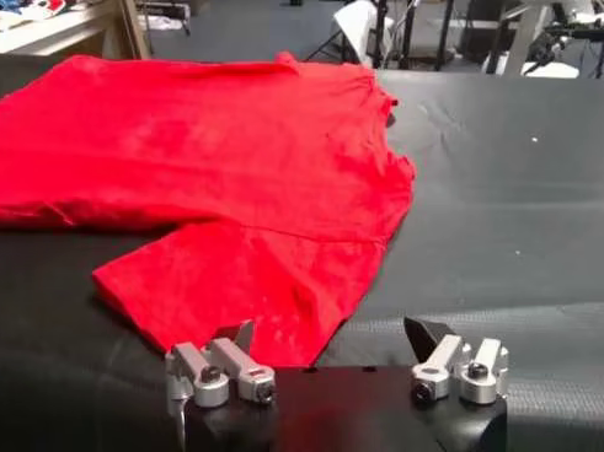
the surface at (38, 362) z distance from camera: 234 mm
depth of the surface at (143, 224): 322 mm
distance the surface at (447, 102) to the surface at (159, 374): 492 mm
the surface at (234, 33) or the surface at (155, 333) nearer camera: the surface at (155, 333)
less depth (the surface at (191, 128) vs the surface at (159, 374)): the surface at (159, 374)
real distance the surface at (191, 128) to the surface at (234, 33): 4177 mm
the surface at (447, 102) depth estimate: 546 mm
